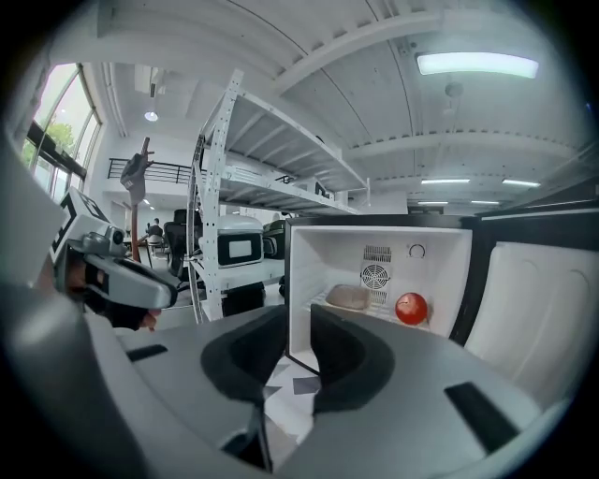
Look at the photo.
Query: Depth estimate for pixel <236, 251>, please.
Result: About 66.3 centimeters
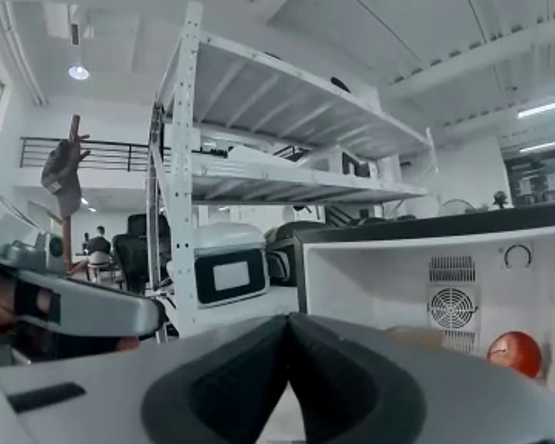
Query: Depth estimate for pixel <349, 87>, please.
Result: About 199.7 centimeters
